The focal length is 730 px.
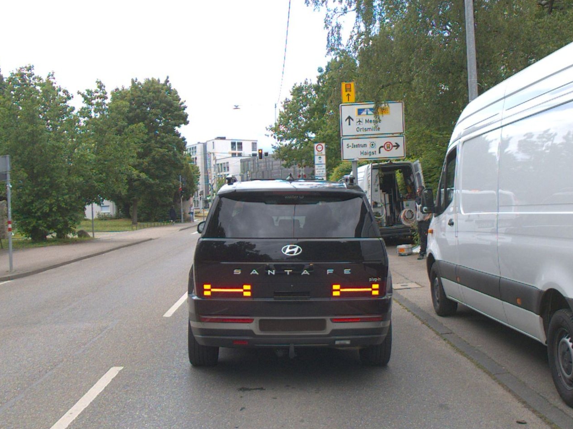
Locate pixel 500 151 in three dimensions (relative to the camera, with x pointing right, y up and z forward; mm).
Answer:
(2030, 569, 6871)

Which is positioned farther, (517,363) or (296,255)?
(517,363)

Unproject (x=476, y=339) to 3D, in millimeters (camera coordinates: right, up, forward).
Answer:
(2069, -1302, 7939)

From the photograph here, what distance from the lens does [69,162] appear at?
3233 centimetres

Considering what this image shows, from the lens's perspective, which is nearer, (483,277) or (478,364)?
(478,364)

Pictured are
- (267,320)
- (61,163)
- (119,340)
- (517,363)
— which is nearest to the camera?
(267,320)

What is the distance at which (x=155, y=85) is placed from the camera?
59.9 metres

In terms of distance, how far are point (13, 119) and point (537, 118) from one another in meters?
28.6

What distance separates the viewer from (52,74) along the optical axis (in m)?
31.6

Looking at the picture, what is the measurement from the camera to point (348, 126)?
904 inches

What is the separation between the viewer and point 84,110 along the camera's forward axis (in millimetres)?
32358

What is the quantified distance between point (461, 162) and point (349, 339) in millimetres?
3156

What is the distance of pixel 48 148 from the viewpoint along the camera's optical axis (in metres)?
31.5

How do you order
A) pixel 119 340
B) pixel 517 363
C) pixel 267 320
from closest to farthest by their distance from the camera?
pixel 267 320 → pixel 517 363 → pixel 119 340

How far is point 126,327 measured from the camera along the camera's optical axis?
9.02 meters

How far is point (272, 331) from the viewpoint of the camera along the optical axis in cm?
598

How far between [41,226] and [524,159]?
94.9ft

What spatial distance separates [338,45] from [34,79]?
47.5 feet

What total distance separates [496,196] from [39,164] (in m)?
28.3

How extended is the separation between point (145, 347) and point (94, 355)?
0.60 m

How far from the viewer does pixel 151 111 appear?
58.5 meters

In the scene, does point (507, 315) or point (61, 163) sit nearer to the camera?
point (507, 315)

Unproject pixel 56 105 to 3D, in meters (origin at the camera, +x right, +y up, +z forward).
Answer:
(-10.56, 4.79, 33.44)
